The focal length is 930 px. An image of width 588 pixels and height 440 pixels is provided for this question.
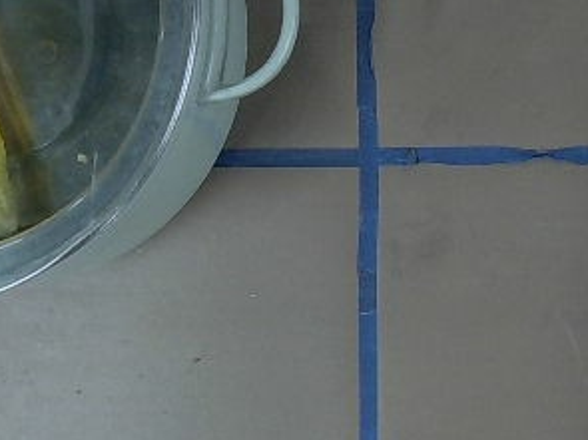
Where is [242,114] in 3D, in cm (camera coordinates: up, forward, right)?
(5.5, 49.3, -2.7)

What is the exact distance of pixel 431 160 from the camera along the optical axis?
0.487 m

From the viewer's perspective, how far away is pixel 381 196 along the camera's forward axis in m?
0.490

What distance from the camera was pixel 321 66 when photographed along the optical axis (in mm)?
488

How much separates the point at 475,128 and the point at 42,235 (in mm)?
228

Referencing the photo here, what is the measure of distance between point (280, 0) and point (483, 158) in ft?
0.436

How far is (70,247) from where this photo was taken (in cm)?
36.5

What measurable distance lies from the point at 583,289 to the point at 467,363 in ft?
0.242

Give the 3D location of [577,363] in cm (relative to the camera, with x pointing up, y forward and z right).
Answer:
(-7.7, 48.8, 15.3)

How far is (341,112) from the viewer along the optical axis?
0.489 m

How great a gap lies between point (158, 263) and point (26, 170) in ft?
0.303

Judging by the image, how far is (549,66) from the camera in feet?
1.570

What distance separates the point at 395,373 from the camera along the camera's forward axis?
1.627 ft

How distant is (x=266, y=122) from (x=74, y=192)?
4.26 inches

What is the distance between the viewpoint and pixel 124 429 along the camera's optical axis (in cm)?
51.0

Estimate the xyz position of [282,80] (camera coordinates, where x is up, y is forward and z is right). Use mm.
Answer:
(72, 490, -6)

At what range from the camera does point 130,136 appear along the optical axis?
0.378 metres
